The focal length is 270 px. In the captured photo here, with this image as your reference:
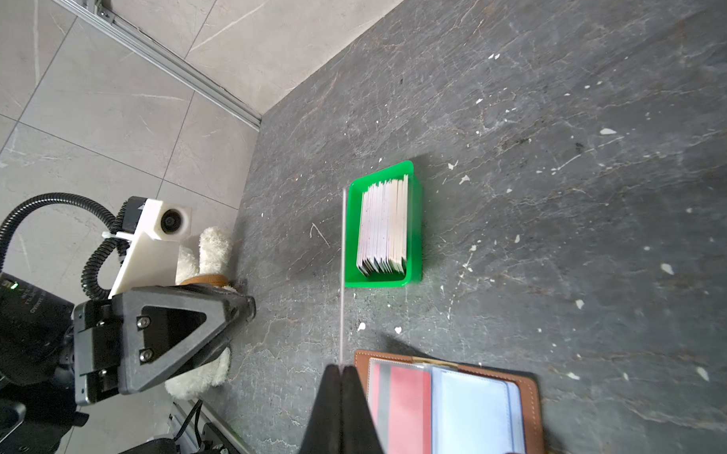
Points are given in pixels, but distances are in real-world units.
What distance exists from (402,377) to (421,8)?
497 mm

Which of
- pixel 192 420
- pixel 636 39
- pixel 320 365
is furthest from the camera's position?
pixel 192 420

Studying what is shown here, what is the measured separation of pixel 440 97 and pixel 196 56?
67.6 centimetres

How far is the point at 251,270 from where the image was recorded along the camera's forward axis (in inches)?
21.72

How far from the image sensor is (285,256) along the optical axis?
0.48m

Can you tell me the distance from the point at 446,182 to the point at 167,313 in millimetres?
292

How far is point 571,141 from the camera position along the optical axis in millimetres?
245

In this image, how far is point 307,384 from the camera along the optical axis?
1.161ft

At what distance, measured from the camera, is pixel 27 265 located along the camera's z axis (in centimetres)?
45.3

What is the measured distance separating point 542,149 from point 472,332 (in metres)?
0.17

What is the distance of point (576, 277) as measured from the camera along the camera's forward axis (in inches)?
8.48

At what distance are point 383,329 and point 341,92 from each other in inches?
16.54

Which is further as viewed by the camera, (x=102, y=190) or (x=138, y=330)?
(x=102, y=190)

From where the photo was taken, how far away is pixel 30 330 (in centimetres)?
17.7

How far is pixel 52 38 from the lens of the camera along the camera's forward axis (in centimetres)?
51.3

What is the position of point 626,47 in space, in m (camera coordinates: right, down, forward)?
(0.216, -0.140, 0.242)

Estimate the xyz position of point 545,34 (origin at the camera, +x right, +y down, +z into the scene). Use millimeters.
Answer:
(184, -184, 289)

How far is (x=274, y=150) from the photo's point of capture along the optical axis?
658 millimetres

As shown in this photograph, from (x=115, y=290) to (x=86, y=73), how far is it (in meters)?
0.67

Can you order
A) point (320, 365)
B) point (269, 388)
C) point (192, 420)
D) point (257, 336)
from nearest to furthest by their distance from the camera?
point (320, 365), point (269, 388), point (257, 336), point (192, 420)

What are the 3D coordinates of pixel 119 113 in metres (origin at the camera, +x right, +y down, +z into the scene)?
(-0.584, -0.253, 0.586)

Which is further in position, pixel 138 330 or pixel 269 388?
pixel 269 388

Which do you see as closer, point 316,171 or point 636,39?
point 636,39
